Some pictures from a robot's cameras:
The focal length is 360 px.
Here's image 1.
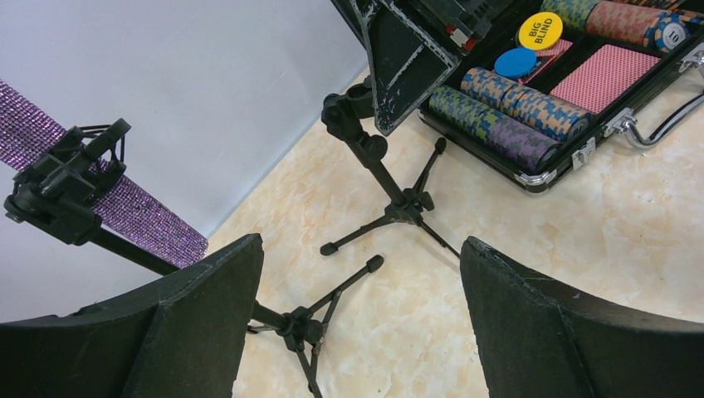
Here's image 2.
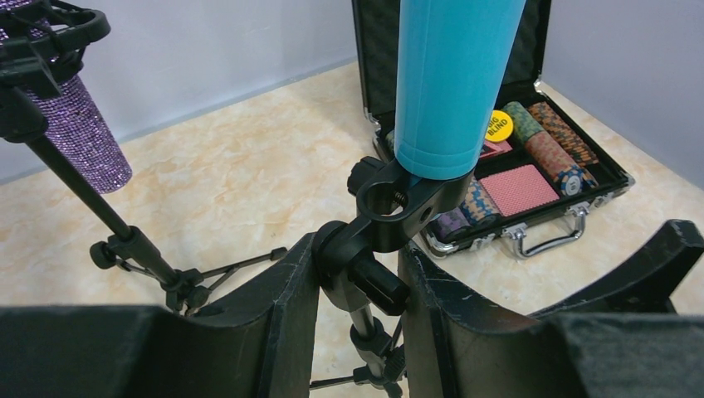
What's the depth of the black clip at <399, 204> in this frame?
Approximately 132mm.
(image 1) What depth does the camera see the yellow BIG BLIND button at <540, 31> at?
Approximately 452mm.
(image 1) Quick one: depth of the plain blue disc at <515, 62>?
It's roughly 453mm from the lens.
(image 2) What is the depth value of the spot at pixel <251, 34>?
It's roughly 569mm from the lens.
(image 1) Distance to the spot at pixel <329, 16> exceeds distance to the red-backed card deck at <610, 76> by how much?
Estimated 234mm.
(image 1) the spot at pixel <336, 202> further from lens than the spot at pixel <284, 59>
nope
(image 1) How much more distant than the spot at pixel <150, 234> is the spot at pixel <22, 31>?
The spot at pixel <22, 31> sits 114mm further back.
